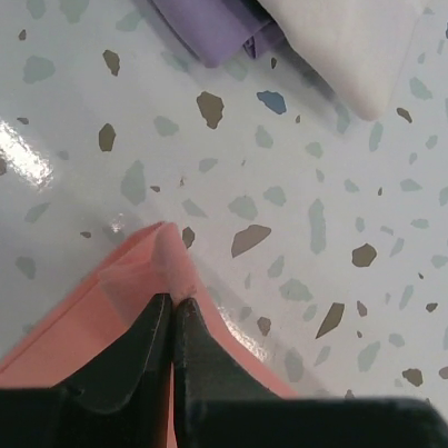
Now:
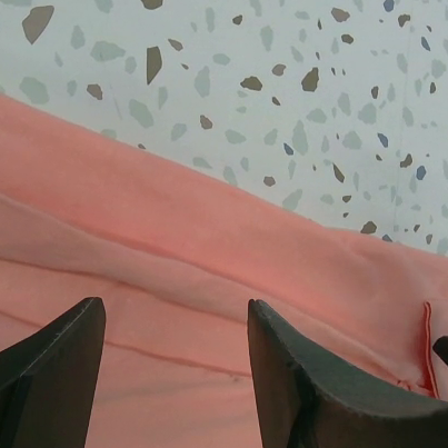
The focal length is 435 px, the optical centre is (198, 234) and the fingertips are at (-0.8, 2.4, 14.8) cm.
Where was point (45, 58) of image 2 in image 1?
[236, 275]
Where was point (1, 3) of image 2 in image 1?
[228, 210]
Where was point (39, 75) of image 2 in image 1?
[222, 289]
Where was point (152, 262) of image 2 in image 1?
out of view
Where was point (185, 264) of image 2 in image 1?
out of view
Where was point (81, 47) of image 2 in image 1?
[275, 277]
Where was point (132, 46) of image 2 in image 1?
[321, 295]
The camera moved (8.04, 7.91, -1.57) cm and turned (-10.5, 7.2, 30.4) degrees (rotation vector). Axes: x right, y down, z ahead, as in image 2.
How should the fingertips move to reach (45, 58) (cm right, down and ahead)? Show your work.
Same point in image 1: (236, 275)
Lens distortion: small
Corrected for the turn = (236, 275) rotated by (10.5, -7.2, -30.4) degrees = (178, 188)
Disparity in x = 178 − 45 = 133 px
Pixels from centre = 178 − 198 = -20 px
Depth = (focal length × move right − pixels from centre × move ahead) ÷ disparity = (435 × 8.04 − (-20) × (-1.57)) ÷ 133 = (3497.4 − 31.4) ÷ 133 = 3466 ÷ 133 = 26.1 cm
Right of the camera ≈ -9.3 cm
Down from the camera ≈ -10.7 cm
Offset = (right, down, depth) − fingertips = (-9.3, -10.7, 26.1) − (-0.8, 2.4, 14.8) = (-8.5, -13.1, 11.3) cm
Between the fingers? no
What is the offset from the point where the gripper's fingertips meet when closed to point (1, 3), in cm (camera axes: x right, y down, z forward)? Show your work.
Same point in image 1: (228, 210)
Lens distortion: small
Corrected for the turn = (228, 210) rotated by (10.5, -7.2, -30.4) degrees = (138, 134)
Disparity in x = 138 − 1 = 137 px
Pixels from centre = 138 − 198 = -60 px
Depth = (focal length × move right − pixels from centre × move ahead) ÷ disparity = (435 × 8.04 − (-60) × (-1.57)) ÷ 137 = (3497.4 − 94.2) ÷ 137 = 3403.2 ÷ 137 = 24.8 cm
Right of the camera ≈ -11.4 cm
Down from the camera ≈ -13.3 cm
Offset = (right, down, depth) − fingertips = (-11.4, -13.3, 24.8) − (-0.8, 2.4, 14.8) = (-10.6, -15.7, 10.0) cm
Between the fingers? no
